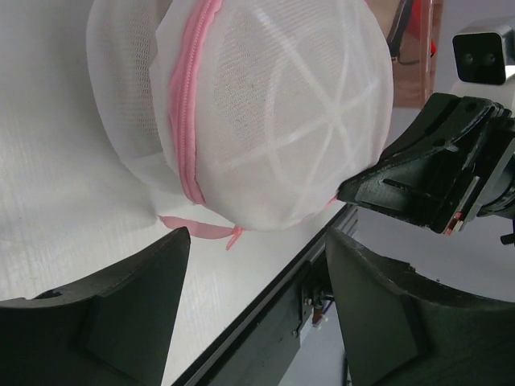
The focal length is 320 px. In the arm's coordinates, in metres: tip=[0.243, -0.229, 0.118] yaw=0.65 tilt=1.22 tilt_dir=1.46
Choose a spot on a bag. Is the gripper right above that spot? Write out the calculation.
Bag: pixel (258, 100)
Going straight down, the gripper lands at: (109, 214)
Offset right in the picture ≈ -0.001 m
Offset up in the picture ≈ 0.061 m
Picture right, in the arm's axes = (cos(yaw), sin(yaw)) = (cos(0.65), sin(0.65)) = (0.796, 0.605)
Picture up, in the arm's axes = (-sin(yaw), cos(yaw)) = (-0.605, 0.796)
Move = offset right · picture right + offset up · picture up = -0.001 · (0.796, 0.605) + 0.061 · (-0.605, 0.796) = (-0.038, 0.048) m
New position = tip + move = (0.243, -0.229) + (-0.038, 0.048) = (0.205, -0.181) m
Length of the move = √((-0.038)² + 0.048²) = 0.061 m
Lined up (within 0.02 m)? 0.061 ≥ 0.02, so no
